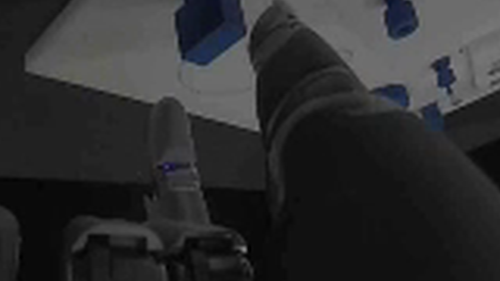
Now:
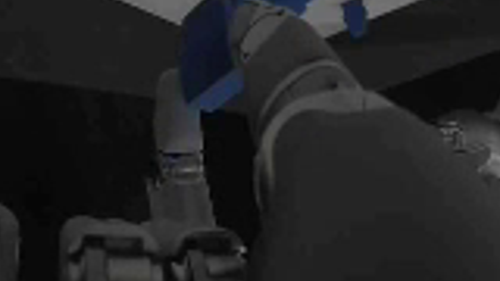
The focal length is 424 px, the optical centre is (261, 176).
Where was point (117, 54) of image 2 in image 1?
[228, 161]
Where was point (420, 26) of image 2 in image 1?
[485, 112]
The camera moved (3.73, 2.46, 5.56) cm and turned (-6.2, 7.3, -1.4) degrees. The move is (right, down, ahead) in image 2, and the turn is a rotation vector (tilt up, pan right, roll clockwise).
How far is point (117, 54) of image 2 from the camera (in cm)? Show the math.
In image 1: (228, 161)
Lens distortion: too large to triangulate
Estimated depth: about 32.8 cm
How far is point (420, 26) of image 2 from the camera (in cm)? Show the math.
In image 1: (485, 112)
Lens distortion: too large to triangulate
Estimated depth: about 45.3 cm
